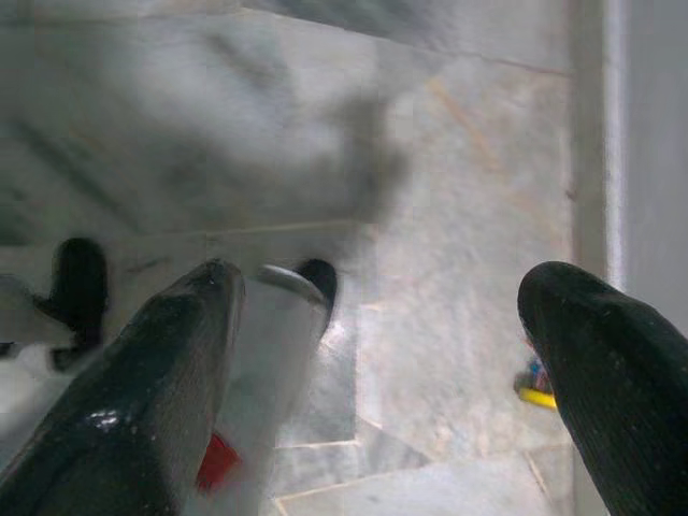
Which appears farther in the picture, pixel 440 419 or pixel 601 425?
pixel 440 419

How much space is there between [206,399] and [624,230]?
0.634m

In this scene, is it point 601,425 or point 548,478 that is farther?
point 548,478

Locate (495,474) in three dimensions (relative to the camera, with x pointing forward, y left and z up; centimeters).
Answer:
(64.8, -23.0, -33.5)

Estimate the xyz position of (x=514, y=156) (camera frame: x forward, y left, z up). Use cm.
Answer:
(64.4, -25.7, 14.0)

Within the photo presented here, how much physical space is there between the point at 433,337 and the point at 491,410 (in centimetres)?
14.1

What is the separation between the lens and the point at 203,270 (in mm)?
91

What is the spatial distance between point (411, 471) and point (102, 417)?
0.678 metres

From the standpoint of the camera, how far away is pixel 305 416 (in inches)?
25.30

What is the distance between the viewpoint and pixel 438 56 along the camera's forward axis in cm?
64.3

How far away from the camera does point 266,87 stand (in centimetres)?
63.9

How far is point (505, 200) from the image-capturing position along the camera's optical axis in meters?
0.644

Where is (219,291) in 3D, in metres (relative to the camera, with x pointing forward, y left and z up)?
(0.086, 0.024, -0.008)

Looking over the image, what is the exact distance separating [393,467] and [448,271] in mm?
301

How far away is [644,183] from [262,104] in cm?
51.9

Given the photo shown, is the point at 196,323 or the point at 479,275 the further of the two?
the point at 479,275

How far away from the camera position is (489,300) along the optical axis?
0.644m

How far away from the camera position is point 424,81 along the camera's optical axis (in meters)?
0.643

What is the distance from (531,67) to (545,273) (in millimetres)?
663

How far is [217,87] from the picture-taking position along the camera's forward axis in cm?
63.9

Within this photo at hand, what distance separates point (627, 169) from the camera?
0.562 metres
